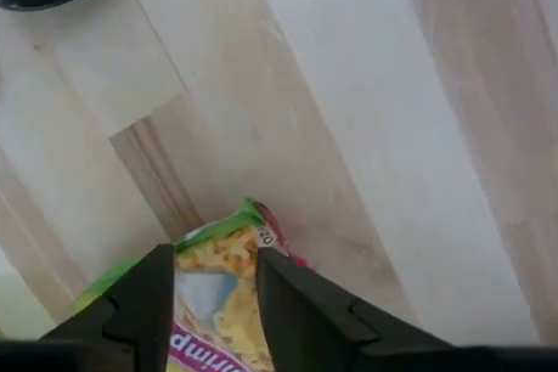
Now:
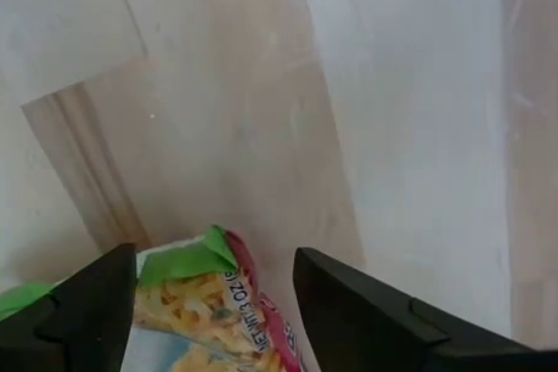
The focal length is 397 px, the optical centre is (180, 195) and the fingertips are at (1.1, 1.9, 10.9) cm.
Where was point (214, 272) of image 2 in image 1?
[247, 226]
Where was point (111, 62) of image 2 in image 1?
[165, 100]
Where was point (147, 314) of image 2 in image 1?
[206, 263]
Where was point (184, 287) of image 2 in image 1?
[229, 239]
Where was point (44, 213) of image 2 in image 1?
[127, 213]
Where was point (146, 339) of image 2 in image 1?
[205, 280]
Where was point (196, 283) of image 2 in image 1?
[237, 235]
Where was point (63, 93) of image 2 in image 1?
[136, 124]
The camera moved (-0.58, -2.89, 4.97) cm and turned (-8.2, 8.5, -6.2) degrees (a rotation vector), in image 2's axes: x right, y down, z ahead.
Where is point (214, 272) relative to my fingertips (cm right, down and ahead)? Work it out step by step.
Match in image 1: (247, 226)
Lens distortion: small
Corrected for the turn = (247, 226) rotated by (8.2, -8.5, 6.2) degrees = (187, 173)
Shift in y = 173 − 272 = -99 px
Pixels from centre = 173 − 195 = -22 px
Depth = (focal length × move down − pixels from centre × move ahead) ÷ shift = (397 × (-2.89) − (-22) × 4.97) ÷ (-99) = (-1147.33 − (-109.34)) ÷ (-99) = -1037.99 ÷ (-99) = 10.5 cm
Right of the camera = (x − centre x) × depth ÷ focal length = (214 − 180) × 10.5 ÷ 397 = 0.9 cm
Down from the camera = (y − centre y) × depth ÷ focal length = (272 − 195) × 10.5 ÷ 397 = 2.0 cm
Offset = (right, down, depth) − fingertips = (0.9, 2.0, 10.5) − (1.1, 1.9, 10.9) = (-0.2, 0.1, -0.4) cm
Is that point where the fingertips would close? yes
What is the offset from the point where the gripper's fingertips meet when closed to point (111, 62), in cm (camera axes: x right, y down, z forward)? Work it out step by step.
Match in image 1: (165, 100)
Lens distortion: small
Corrected for the turn = (165, 100) rotated by (8.2, -8.5, 6.2) degrees = (117, 31)
Shift in y = 31 − 62 = -31 px
Pixels from centre = 31 − 195 = -164 px
Depth = (focal length × move down − pixels from centre × move ahead) ÷ shift = (397 × (-2.89) − (-164) × 4.97) ÷ (-31) = (-1147.33 − (-815.08)) ÷ (-31) = -332.25 ÷ (-31) = 10.7 cm
Right of the camera = (x − centre x) × depth ÷ focal length = (111 − 180) × 10.7 ÷ 397 = -1.9 cm
Down from the camera = (y − centre y) × depth ÷ focal length = (62 − 195) × 10.7 ÷ 397 = -3.6 cm
Offset = (right, down, depth) − fingertips = (-1.9, -3.6, 10.7) − (1.1, 1.9, 10.9) = (-3.0, -5.5, -0.2) cm
Is that point where the fingertips would close? no
